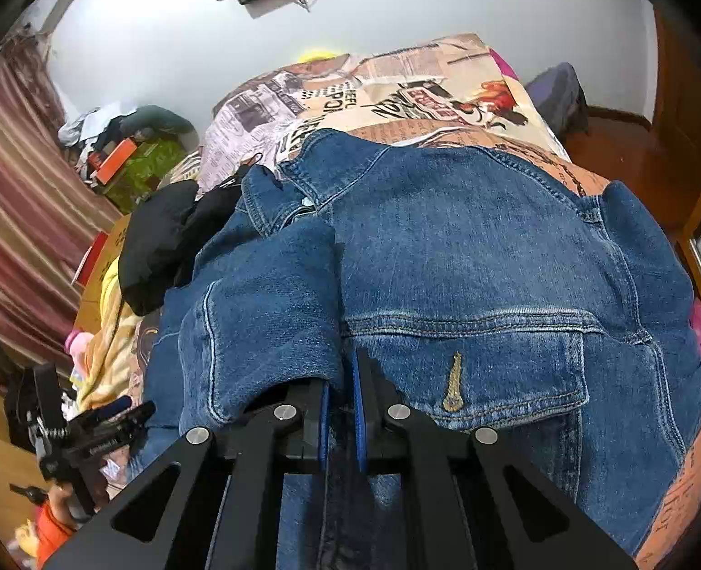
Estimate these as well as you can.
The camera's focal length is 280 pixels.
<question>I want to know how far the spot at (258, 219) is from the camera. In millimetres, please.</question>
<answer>I'd estimate 264 millimetres.</answer>
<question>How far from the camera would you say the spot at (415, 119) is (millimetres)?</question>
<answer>274 millimetres from the camera.</answer>
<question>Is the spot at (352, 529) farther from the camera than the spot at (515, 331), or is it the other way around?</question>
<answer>The spot at (515, 331) is the more distant one.</answer>
